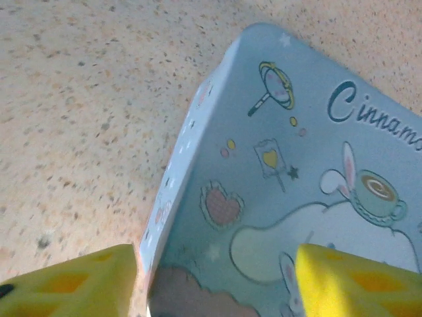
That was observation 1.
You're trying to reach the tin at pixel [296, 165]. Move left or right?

Right

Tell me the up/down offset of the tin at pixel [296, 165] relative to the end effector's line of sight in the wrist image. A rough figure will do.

Up by 2 centimetres

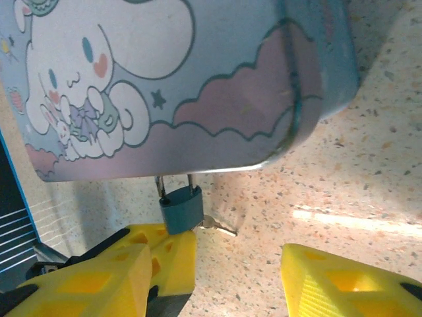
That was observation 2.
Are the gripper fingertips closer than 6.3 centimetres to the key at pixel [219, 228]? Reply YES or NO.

NO

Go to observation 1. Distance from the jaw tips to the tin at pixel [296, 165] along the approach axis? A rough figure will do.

~3 centimetres

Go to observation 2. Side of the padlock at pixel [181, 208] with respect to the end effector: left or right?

Left

